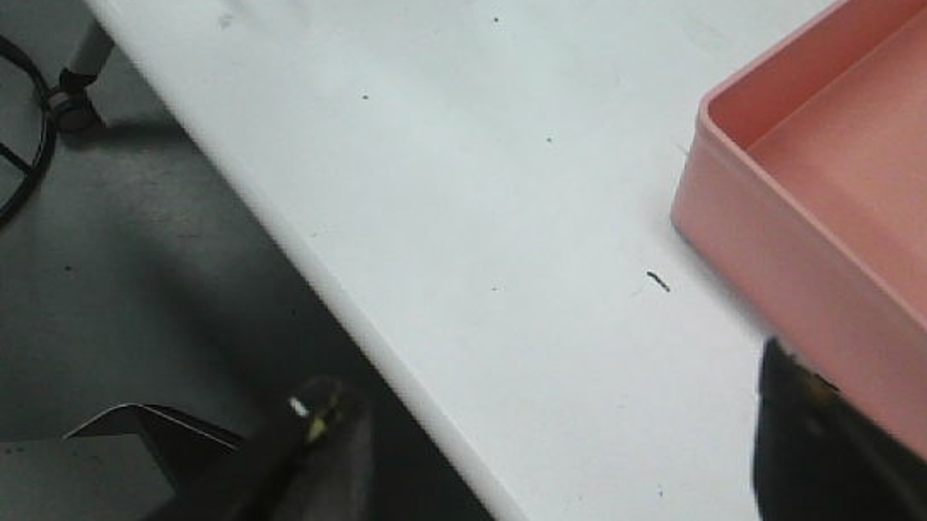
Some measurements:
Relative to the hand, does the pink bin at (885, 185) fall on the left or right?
I'd say right.
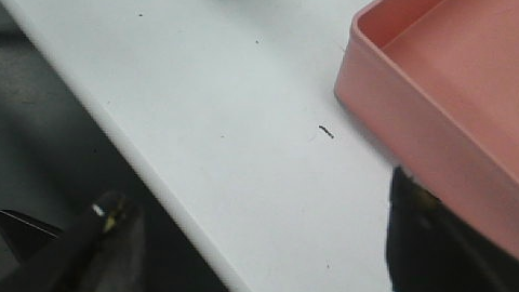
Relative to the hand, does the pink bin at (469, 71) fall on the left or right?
I'd say right.
